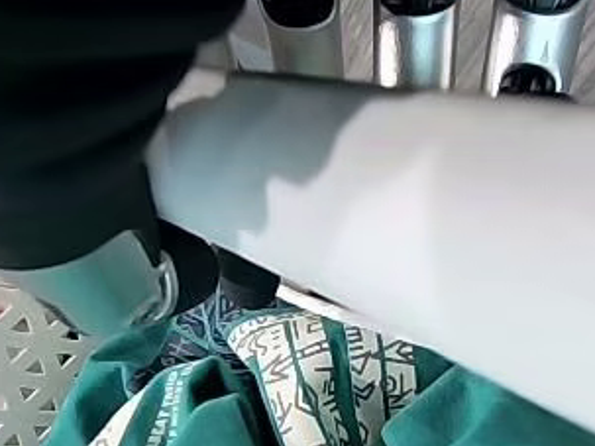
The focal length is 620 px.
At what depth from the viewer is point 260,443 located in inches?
6.03

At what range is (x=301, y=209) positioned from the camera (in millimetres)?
90

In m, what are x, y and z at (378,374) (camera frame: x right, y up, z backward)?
(0.021, -0.039, -0.157)

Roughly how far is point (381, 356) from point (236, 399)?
40 mm

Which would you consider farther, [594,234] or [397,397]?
[397,397]

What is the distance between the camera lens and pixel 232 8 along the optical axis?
77 millimetres

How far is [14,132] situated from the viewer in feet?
0.21

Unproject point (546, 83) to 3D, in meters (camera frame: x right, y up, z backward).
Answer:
(0.055, 0.030, -0.136)

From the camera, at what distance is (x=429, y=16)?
0.12m

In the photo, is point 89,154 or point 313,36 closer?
point 89,154

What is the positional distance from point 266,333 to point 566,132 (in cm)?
11.3

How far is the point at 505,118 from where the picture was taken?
0.08m

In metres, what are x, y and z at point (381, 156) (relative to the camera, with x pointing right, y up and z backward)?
(0.011, 0.009, -0.083)

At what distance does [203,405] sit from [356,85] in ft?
0.33

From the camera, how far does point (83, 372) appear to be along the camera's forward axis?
0.20m

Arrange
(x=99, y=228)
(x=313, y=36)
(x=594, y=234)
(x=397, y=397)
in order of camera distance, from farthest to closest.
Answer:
1. (x=397, y=397)
2. (x=313, y=36)
3. (x=99, y=228)
4. (x=594, y=234)

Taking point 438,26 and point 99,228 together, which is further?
point 438,26

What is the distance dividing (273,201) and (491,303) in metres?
0.04

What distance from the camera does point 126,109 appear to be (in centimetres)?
7.2

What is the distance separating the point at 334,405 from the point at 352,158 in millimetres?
86

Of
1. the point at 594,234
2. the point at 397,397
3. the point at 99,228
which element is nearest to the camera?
the point at 594,234

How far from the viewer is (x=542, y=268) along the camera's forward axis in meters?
0.07

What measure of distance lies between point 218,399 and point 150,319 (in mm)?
57
